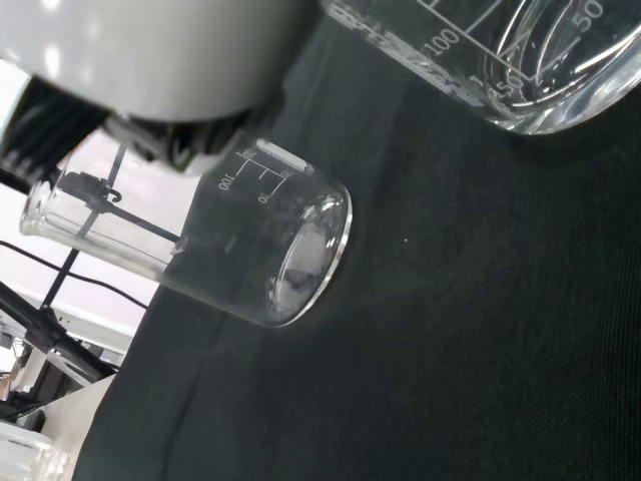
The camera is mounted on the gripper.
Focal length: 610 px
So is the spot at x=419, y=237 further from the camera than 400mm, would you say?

No.

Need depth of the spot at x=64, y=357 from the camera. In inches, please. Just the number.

25

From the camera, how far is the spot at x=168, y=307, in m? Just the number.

0.44

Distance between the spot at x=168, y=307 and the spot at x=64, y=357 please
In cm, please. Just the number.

25

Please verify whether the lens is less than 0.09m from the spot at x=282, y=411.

No.

